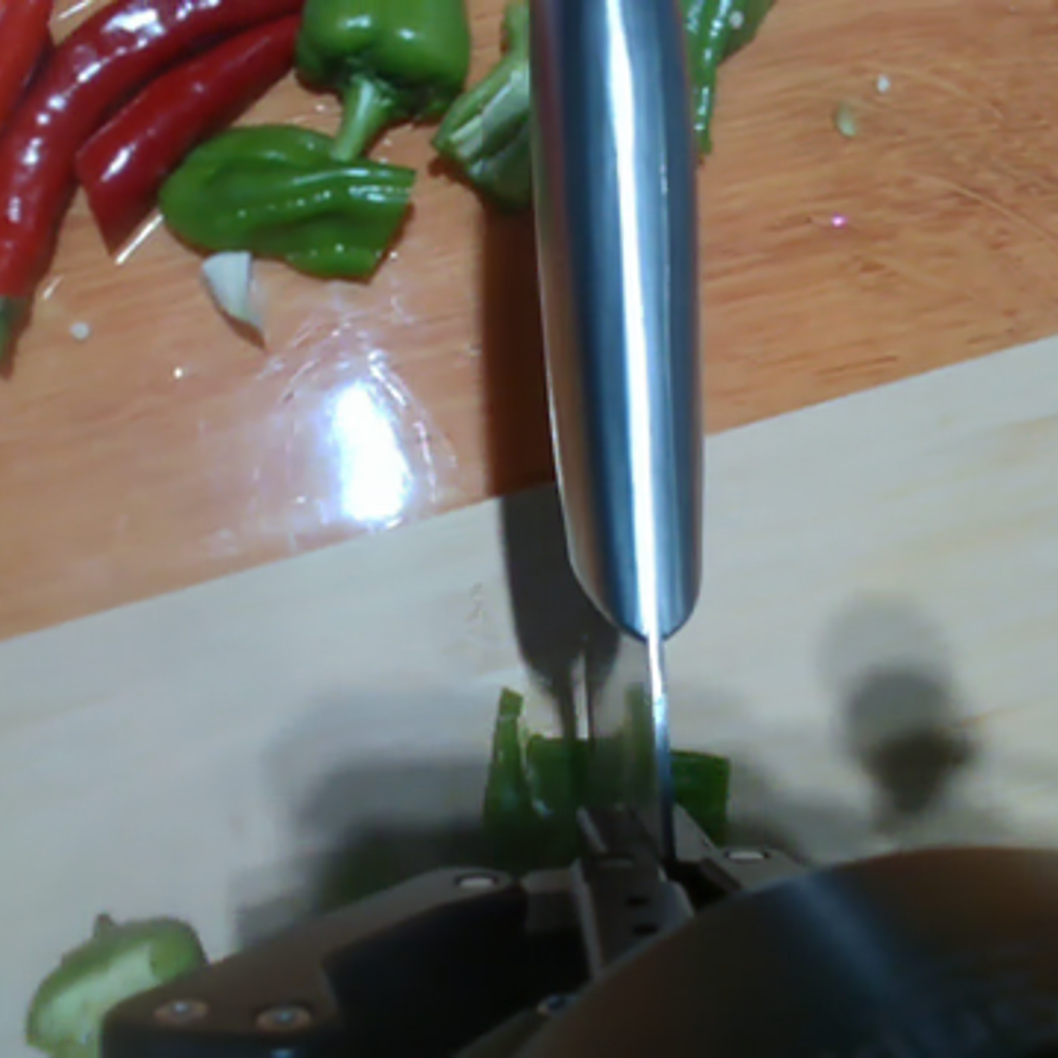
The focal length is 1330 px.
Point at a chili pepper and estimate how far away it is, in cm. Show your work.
Pixel: (383, 48)
Edges: (310, 80), (465, 80)
Span in pixels = 465 - 310 = 155 px
Physical span ≈ 3.5 cm
Distance = focal length × physical span / span in pixels = 1330 × 3.5 / 155 = 30.0 cm
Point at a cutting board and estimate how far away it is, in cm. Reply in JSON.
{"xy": [959, 648], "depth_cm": 28.7}
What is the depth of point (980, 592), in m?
0.29
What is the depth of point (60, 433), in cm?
29.9
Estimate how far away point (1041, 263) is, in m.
0.31
